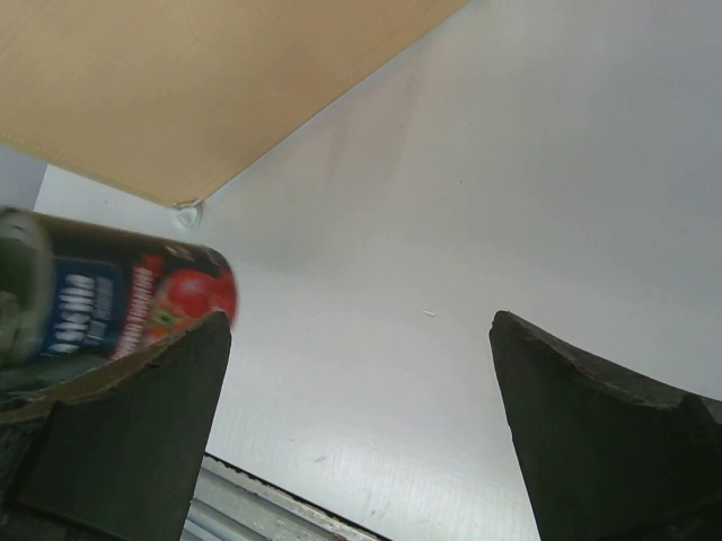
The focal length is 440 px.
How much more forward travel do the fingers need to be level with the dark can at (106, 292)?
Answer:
0.03 m.
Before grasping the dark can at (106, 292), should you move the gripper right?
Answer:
No.
